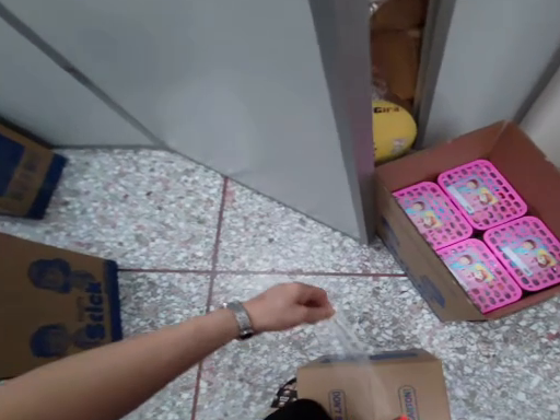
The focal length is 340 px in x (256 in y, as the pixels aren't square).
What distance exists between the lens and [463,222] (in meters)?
0.707

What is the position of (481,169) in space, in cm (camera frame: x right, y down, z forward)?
(45.9, -12.7, 75.5)

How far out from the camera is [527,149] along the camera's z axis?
0.626 m

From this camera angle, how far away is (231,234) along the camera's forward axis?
1192mm

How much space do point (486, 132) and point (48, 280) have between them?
1.120 metres

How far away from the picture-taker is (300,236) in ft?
3.658

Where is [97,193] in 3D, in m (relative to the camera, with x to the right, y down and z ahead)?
(-0.572, -0.045, 1.387)

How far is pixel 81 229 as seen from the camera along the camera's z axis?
136.0 centimetres

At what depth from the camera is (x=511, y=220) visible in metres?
0.680

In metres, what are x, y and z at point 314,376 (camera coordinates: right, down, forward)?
(0.063, 0.445, 0.623)

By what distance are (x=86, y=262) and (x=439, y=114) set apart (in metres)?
1.129

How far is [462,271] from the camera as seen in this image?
2.121 feet

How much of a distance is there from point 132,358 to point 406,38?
100.5cm

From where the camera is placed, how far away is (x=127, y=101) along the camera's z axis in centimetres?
131.8

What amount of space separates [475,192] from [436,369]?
51.8 cm

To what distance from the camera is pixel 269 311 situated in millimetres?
328
